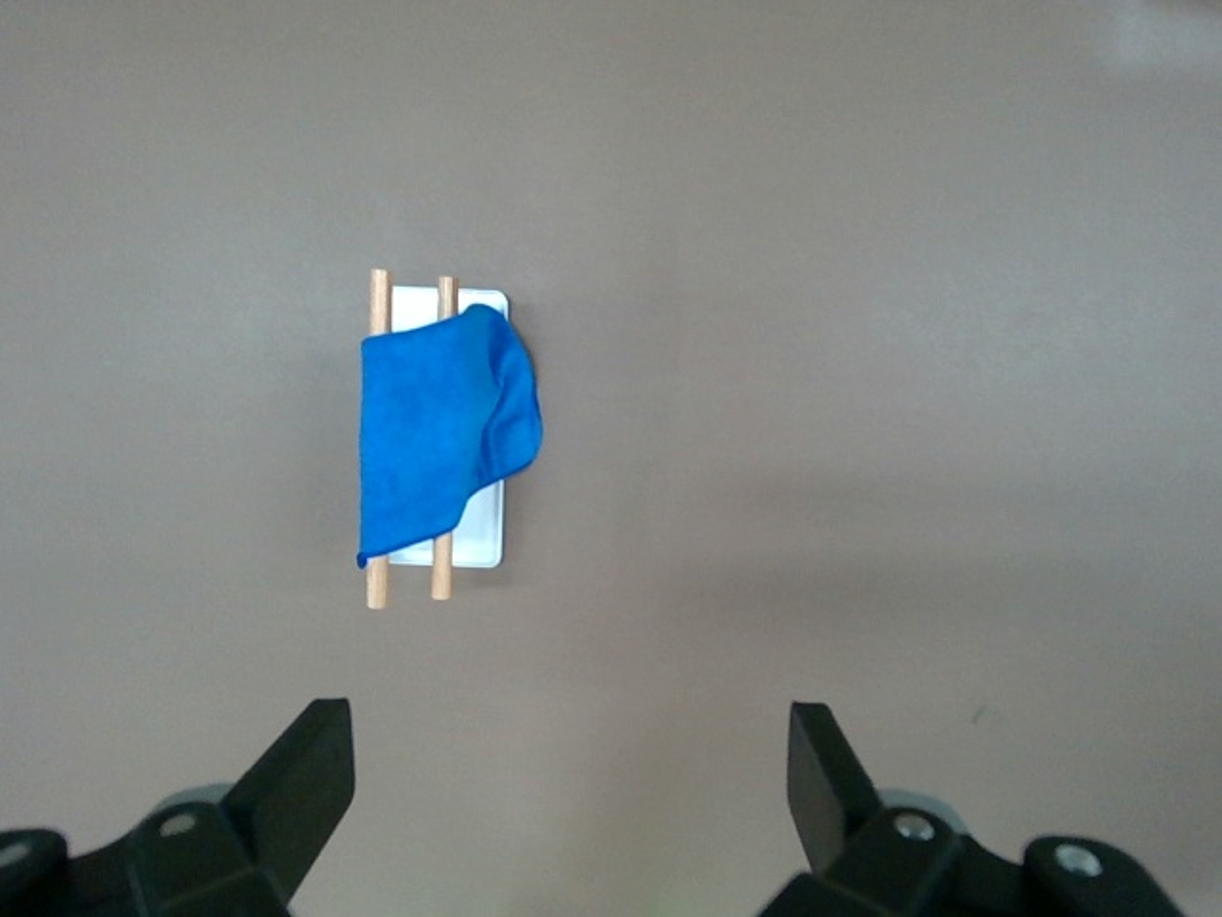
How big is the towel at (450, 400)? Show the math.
True size: about 15.6 cm
Edges: (449, 529), (452, 317)
Size in the image = sqrt((452 - 449)^2 + (529 - 317)^2) = 212 px
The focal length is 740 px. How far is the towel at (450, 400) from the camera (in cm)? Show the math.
Distance from the camera = focal length * true size / size in the image = 740 * 15.6 / 212 = 54.5 cm
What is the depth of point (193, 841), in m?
0.11
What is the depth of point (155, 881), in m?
0.10
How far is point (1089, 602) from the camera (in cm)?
66.9
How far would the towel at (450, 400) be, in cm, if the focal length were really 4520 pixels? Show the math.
Distance from the camera = focal length * true size / size in the image = 4520 * 15.6 / 212 = 332.6 cm
